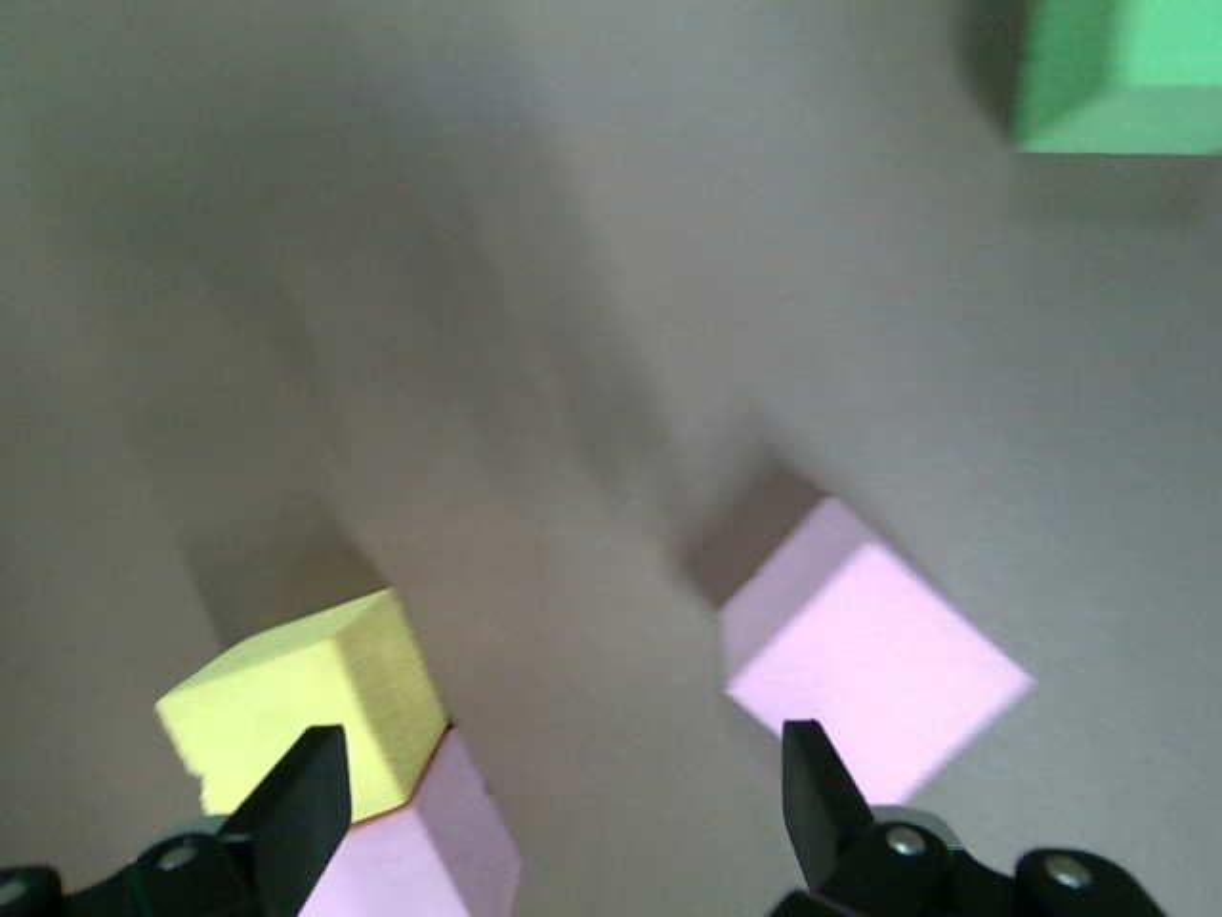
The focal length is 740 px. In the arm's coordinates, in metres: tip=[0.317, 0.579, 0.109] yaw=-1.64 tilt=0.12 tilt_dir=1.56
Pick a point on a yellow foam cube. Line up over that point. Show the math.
Yellow foam cube: at (346, 667)
Going straight down, the gripper lands at: (619, 586)
Offset right in the picture ~ -0.078 m
Offset up in the picture ~ -0.010 m
Picture right, in the arm's axes = (cos(yaw), sin(yaw)) = (cos(-1.64), sin(-1.64)) = (-0.069, -0.998)
Picture up, in the arm's axes = (-sin(yaw), cos(yaw)) = (0.998, -0.069)
Move = offset right * picture right + offset up * picture up = -0.078 * (-0.069, -0.998) + (-0.010) * (0.998, -0.069) = (-0.005, 0.079) m
Goal = tip + move = (0.317, 0.579) + (-0.005, 0.079) = (0.312, 0.658) m
Length of the move = sqrt((-0.005)**2 + 0.079**2) = 0.079 m
Lined up already (within 0.02 m)? 0.079 >= 0.02, so no
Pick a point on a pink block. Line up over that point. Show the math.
Pink block: at (837, 639)
Going straight down, the gripper lands at: (619, 586)
Offset right in the picture ~ 0.067 m
Offset up in the picture ~ 0.005 m, ignoring height (the point only appears below the landing spot because of the viewpoint)
Picture right, in the arm's axes = (cos(yaw), sin(yaw)) = (cos(-1.64), sin(-1.64)) = (-0.069, -0.998)
Picture up, in the arm's axes = (-sin(yaw), cos(yaw)) = (0.998, -0.069)
Move = offset right * picture right + offset up * picture up = 0.067 * (-0.069, -0.998) + 0.005 * (0.998, -0.069) = (0.000, -0.067) m
Goal = tip + move = (0.317, 0.579) + (0.000, -0.067) = (0.317, 0.512) m
Length of the move = sqrt(0.000**2 + (-0.067)**2) = 0.067 m
Lined up already (within 0.02 m)? 0.067 >= 0.02, so no
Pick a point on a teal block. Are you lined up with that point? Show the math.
Teal block: at (1121, 75)
Going straight down, the gripper lands at: (619, 586)
Offset right in the picture ~ 0.138 m
Offset up in the picture ~ 0.153 m
Picture right, in the arm's axes = (cos(yaw), sin(yaw)) = (cos(-1.64), sin(-1.64)) = (-0.069, -0.998)
Picture up, in the arm's axes = (-sin(yaw), cos(yaw)) = (0.998, -0.069)
Move = offset right * picture right + offset up * picture up = 0.138 * (-0.069, -0.998) + 0.153 * (0.998, -0.069) = (0.143, -0.148) m
Goal = tip + move = (0.317, 0.579) + (0.143, -0.148) = (0.460, 0.431) m
Length of the move = sqrt(0.143**2 + (-0.148)**2) = 0.206 m
Lined up (within 0.02 m)? 0.206 >= 0.02, so no
